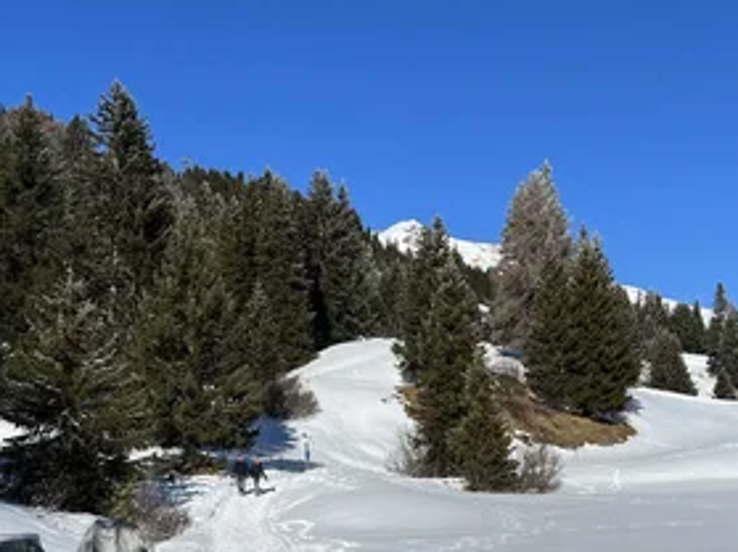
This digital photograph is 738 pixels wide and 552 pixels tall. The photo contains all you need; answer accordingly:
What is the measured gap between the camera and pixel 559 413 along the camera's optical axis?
4307 centimetres

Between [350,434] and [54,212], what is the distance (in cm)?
1666

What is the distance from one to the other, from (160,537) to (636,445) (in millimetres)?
28945

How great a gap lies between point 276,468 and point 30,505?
42.2 feet

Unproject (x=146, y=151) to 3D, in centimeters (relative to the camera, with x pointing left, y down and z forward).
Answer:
(1025, -559, 4108)

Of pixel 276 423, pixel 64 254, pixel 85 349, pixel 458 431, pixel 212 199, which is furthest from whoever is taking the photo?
pixel 212 199

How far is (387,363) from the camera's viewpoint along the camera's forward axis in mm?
49388

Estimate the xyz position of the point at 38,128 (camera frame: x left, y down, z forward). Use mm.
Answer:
(13879, -6069, 37650)

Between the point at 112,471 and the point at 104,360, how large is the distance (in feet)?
9.30

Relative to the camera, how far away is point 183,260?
32.0 m

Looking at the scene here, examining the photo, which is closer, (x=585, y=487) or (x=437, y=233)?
(x=585, y=487)

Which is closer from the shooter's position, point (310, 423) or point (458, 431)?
point (458, 431)

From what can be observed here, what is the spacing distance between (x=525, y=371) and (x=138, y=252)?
20375 mm

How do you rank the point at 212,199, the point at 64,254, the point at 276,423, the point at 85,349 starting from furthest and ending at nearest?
the point at 212,199 > the point at 276,423 > the point at 64,254 > the point at 85,349

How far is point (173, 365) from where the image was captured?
100 ft

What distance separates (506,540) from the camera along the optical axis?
17311 mm

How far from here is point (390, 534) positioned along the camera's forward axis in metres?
19.0

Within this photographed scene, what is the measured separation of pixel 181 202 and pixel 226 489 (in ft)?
86.2

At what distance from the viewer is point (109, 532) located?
997cm

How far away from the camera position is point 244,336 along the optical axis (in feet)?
111

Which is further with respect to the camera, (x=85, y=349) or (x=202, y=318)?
(x=202, y=318)

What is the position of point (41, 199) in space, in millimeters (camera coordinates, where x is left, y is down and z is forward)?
(13525, -3020, 36629)

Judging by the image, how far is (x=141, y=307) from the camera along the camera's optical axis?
104 ft
